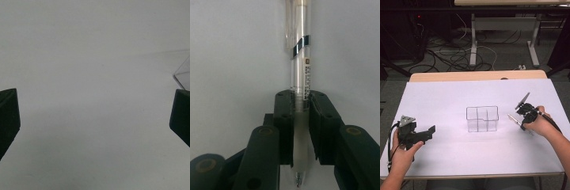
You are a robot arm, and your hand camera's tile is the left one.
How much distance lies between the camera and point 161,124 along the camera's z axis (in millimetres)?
201

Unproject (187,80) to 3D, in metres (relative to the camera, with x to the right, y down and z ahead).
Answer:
(0.122, -0.019, 0.234)

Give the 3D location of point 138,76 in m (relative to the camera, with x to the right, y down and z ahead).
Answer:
(0.058, -0.025, 0.235)

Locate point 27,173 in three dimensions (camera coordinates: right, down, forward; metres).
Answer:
(-0.058, 0.067, 0.142)

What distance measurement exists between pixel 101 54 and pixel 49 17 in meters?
0.10

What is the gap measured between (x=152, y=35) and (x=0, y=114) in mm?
286

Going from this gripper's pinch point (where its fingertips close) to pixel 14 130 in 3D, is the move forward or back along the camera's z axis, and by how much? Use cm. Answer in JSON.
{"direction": "back", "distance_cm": 2.5}

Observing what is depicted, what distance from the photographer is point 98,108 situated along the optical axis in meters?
0.19

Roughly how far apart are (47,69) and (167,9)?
11.61 inches

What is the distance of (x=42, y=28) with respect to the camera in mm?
247

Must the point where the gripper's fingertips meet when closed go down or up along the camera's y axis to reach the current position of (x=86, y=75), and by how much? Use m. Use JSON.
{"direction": "up", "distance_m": 0.026}

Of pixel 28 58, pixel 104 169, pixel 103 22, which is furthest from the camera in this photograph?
pixel 103 22

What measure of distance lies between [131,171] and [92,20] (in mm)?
232

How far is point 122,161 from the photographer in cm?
16.7

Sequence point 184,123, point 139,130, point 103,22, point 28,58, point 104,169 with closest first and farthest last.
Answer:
point 184,123
point 104,169
point 139,130
point 28,58
point 103,22

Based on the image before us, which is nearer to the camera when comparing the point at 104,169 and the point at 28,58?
the point at 104,169

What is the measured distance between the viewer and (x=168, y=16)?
347mm

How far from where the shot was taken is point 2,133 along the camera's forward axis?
7.5 centimetres

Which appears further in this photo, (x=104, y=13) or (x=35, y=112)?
(x=104, y=13)

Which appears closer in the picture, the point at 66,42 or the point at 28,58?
the point at 28,58

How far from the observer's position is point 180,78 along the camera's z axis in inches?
9.53

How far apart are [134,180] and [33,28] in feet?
0.76

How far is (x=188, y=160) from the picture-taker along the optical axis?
0.602 feet

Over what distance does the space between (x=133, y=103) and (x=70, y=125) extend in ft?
0.27

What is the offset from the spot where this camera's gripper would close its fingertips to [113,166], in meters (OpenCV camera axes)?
(0.015, 0.065, 0.050)

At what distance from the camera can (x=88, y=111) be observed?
189mm

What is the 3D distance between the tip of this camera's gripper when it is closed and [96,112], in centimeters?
8.0
